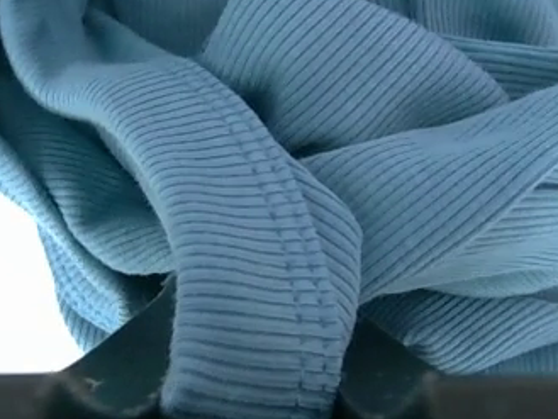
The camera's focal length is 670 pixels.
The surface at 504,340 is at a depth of 13.4cm.
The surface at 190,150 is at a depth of 9.6cm.
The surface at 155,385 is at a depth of 7.5cm.
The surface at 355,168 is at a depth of 10.8cm.
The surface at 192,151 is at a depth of 9.6cm.
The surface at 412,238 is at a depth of 10.5cm.
